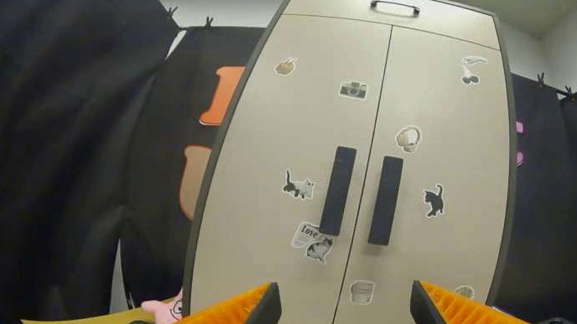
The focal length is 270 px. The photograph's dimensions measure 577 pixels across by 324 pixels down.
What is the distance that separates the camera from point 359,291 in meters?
0.377

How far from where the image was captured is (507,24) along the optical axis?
55.43 inches

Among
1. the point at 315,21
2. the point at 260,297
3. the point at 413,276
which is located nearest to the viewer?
the point at 260,297

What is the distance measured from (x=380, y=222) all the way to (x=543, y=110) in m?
1.109

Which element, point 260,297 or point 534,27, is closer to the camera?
point 260,297

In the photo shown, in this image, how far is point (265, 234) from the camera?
1.432 ft

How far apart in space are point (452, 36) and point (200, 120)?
3.392 ft

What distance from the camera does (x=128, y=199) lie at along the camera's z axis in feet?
3.553

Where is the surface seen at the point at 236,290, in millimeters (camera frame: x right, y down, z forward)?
(-103, 258, 423)

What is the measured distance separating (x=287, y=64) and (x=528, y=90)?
1.099 meters

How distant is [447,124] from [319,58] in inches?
11.48

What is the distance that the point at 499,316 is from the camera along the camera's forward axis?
2.76 inches

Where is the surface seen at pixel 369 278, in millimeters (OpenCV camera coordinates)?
(120, 214, 378)

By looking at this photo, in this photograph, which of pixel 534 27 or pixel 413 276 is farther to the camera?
pixel 534 27

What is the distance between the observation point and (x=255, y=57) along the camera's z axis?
545mm

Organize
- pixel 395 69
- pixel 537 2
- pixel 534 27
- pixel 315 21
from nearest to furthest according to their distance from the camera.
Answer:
1. pixel 395 69
2. pixel 315 21
3. pixel 537 2
4. pixel 534 27

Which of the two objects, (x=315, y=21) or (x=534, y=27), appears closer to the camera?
(x=315, y=21)

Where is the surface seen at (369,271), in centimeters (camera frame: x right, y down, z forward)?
(12.1, 20.1, 38.1)

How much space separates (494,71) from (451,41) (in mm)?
123

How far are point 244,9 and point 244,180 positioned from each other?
1981 mm

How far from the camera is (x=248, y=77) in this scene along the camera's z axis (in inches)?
20.96

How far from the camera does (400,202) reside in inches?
15.61

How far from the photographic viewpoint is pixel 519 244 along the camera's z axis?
0.703 m
